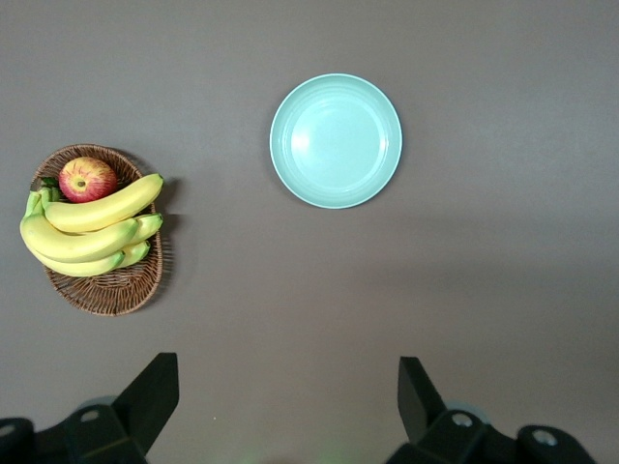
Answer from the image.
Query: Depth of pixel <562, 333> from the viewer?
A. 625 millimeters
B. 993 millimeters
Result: A
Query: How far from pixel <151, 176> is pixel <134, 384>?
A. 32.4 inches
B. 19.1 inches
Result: B
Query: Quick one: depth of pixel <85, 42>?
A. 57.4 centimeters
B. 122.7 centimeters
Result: A
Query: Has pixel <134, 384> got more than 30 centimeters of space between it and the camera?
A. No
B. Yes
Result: A
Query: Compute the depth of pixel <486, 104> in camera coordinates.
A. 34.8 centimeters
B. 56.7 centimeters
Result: B
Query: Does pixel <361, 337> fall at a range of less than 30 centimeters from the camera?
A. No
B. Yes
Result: A
